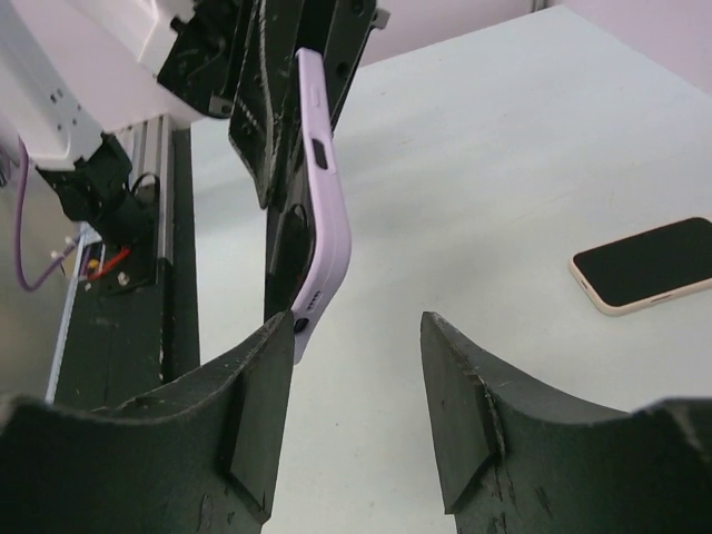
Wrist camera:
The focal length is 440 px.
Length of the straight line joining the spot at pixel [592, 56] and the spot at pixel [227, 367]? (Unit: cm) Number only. 76.3
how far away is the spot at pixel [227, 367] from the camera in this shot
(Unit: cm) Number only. 9.4
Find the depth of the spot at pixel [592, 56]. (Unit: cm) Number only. 65.6
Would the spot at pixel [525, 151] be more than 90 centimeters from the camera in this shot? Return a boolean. false
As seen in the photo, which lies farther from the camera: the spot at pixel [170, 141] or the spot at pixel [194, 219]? spot at pixel [170, 141]
